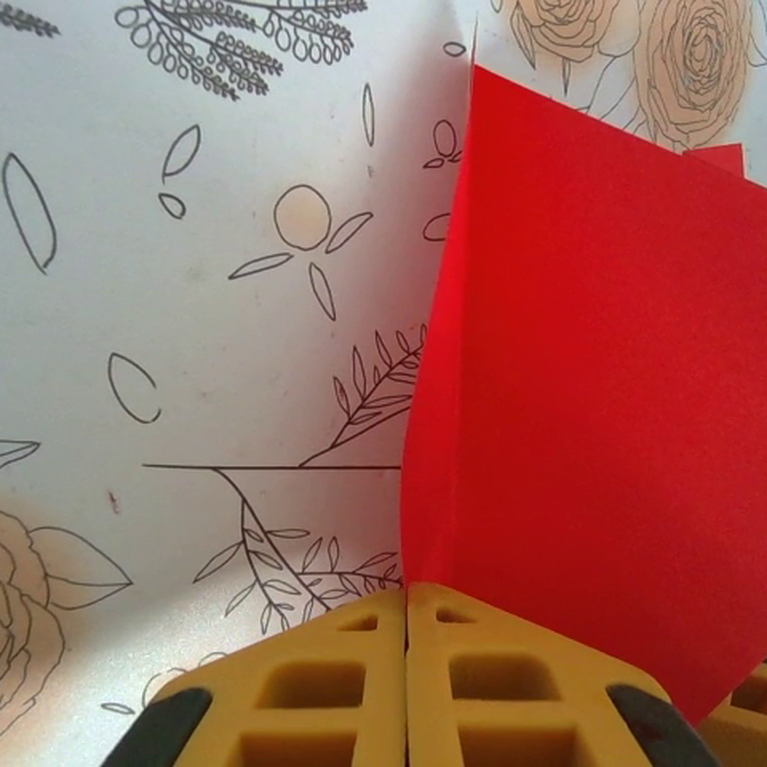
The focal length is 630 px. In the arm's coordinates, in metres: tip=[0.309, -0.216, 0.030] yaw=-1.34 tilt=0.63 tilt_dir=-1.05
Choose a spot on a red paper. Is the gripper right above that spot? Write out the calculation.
Red paper: at (659, 451)
Where the gripper would land: (336, 556)
Gap right in the picture ≈ 0.039 m
Gap up in the picture ≈ 0.022 m
Picture right, in the arm's axes = (cos(yaw), sin(yaw)) = (cos(-1.34), sin(-1.34)) = (0.229, -0.973)
Picture up, in the arm's axes = (-sin(yaw), cos(yaw)) = (0.973, 0.229)
Move = gap right · picture right + gap up · picture up = 0.039 · (0.229, -0.973) + 0.022 · (0.973, 0.229) = (0.030, -0.033) m
New position = tip + move = (0.309, -0.216) + (0.030, -0.033) = (0.339, -0.249) m
Distance to move = √(0.030² + (-0.033)²) = 0.045 m
Lined up (within 0.02 m)? 0.045 ≥ 0.02, so no
